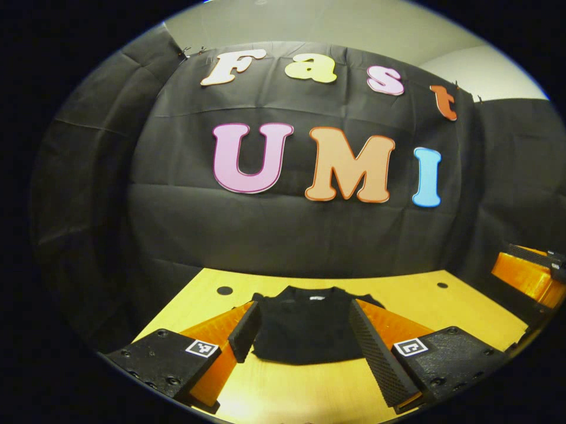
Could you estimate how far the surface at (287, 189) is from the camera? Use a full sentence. Looking through the camera, the surface at (287, 189) is about 25.6 inches away.
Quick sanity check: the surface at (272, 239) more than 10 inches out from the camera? yep
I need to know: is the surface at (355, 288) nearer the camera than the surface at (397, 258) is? yep
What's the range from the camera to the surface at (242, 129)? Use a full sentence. The camera is separated from the surface at (242, 129) by 24.0 inches.
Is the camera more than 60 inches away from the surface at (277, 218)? nope
